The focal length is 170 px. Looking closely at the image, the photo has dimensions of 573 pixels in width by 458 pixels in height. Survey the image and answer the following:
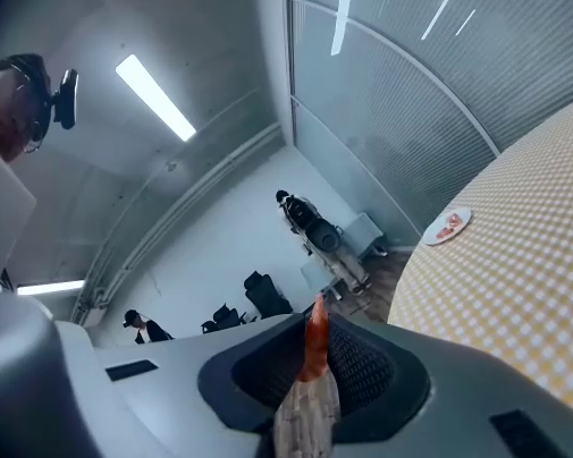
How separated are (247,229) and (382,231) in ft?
7.143

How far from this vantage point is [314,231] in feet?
6.153

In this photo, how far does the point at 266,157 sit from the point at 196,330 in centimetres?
349.7

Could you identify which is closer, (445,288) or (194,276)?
(445,288)

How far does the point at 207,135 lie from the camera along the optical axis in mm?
2552

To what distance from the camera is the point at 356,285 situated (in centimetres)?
198.0

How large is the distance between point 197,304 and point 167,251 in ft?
3.943

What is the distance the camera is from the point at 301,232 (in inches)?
77.85

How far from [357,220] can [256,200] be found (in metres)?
1.748

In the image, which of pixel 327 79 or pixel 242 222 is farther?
pixel 242 222

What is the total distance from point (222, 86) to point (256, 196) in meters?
1.880

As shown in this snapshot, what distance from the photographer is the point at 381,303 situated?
4.782 feet

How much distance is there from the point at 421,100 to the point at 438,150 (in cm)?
32.7

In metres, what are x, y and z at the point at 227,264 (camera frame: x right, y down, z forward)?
(-1.032, 0.613, 2.942)

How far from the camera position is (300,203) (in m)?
1.931

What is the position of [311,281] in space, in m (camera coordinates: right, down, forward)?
(0.334, 0.734, 2.298)

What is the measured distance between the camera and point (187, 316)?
2.917 metres

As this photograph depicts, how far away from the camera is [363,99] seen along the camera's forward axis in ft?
3.276

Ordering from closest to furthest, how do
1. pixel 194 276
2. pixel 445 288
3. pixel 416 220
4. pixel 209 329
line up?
pixel 445 288 < pixel 416 220 < pixel 209 329 < pixel 194 276

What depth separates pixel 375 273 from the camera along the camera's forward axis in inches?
82.33

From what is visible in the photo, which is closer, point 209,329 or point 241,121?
point 209,329

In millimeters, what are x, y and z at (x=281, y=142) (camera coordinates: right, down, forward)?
(-118, -1613, 3023)

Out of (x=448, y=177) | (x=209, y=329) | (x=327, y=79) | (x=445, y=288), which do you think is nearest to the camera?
(x=445, y=288)
